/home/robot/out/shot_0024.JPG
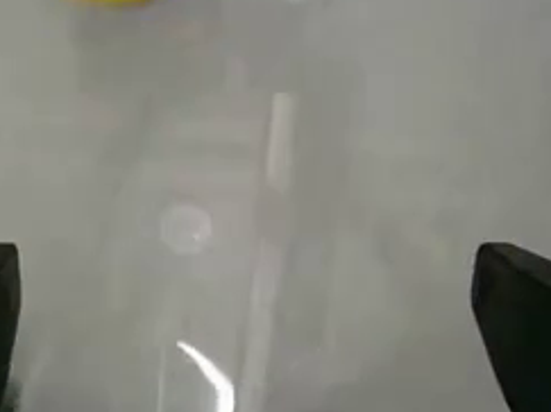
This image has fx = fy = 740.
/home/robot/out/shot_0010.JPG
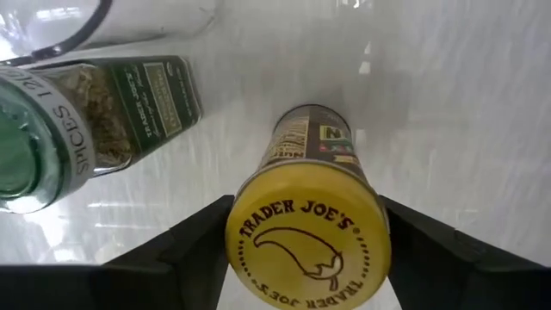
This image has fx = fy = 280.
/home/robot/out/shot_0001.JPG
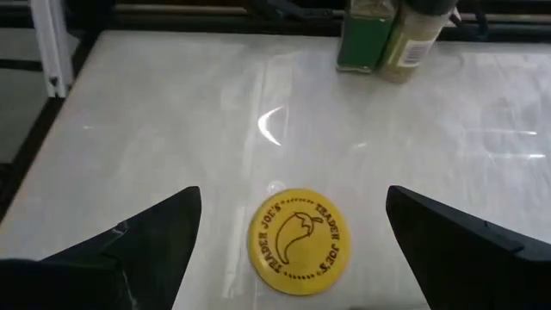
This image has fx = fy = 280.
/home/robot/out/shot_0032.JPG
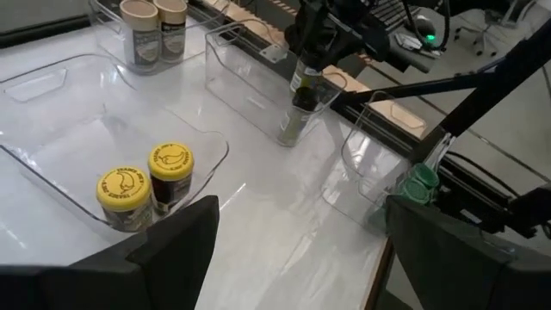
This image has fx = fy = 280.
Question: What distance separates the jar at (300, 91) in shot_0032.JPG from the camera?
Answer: 0.485m

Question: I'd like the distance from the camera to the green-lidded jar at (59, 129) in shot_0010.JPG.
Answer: 0.079m

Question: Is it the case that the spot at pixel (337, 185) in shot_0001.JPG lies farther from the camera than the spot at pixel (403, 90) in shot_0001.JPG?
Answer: No

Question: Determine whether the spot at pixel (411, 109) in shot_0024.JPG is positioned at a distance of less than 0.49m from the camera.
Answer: Yes

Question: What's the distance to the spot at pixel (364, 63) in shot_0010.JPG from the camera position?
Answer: 0.157m

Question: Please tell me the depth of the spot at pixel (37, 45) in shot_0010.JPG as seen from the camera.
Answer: 0.177m

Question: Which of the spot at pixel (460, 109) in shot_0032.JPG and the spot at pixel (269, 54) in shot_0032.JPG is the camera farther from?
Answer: The spot at pixel (269, 54) in shot_0032.JPG

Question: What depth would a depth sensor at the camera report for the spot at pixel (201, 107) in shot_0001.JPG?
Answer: 0.301m

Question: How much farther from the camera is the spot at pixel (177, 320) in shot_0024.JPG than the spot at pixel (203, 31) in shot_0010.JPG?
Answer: 0.170m

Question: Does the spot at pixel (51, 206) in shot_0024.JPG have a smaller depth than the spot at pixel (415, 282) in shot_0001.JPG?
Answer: No

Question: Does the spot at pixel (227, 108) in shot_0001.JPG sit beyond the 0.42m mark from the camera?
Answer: No

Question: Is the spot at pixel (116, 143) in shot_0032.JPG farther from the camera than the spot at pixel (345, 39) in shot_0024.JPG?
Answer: Yes

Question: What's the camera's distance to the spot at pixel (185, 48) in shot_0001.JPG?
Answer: 0.343m

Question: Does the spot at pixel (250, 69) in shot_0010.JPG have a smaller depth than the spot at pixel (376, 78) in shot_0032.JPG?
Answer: Yes

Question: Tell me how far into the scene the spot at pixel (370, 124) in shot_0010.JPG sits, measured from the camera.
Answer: 0.169m

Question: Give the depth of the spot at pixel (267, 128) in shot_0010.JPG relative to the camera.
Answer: 0.178m

